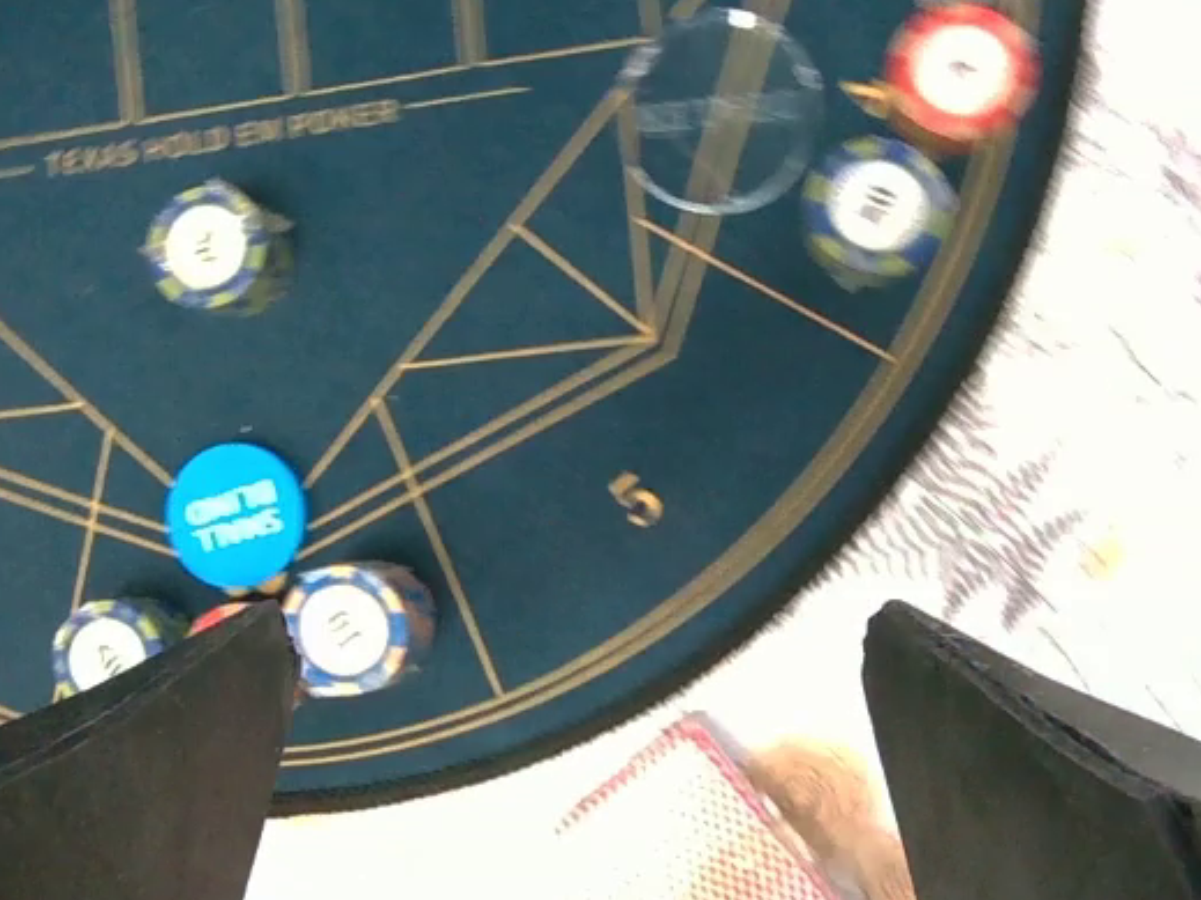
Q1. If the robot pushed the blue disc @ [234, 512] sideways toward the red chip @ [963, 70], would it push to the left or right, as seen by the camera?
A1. right

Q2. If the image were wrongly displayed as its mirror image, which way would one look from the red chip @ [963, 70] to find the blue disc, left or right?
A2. right

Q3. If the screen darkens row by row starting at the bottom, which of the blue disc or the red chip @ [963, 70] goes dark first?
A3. the blue disc

